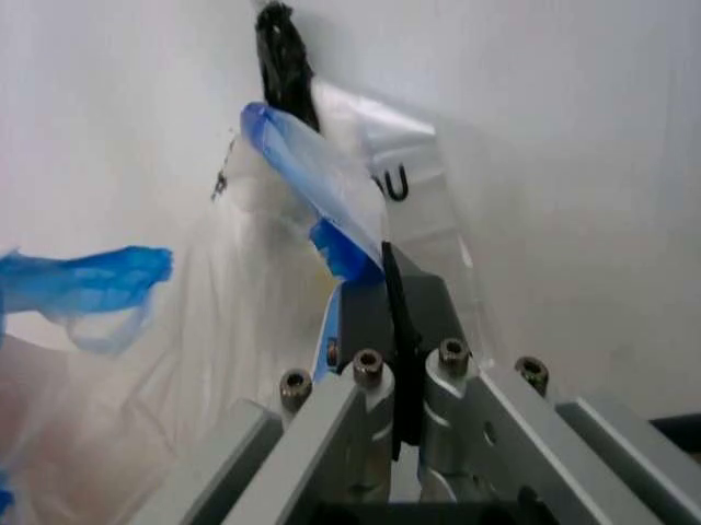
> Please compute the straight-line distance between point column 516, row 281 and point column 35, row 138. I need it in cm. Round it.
About 74 centimetres.
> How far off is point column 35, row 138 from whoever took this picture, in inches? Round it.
Around 22 inches.
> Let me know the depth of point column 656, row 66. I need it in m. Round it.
I'd say 0.36 metres.
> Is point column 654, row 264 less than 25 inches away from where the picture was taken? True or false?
True.
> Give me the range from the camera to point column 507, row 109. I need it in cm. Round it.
I'd say 41 centimetres.
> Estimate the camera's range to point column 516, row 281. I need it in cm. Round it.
Estimated at 48 centimetres.
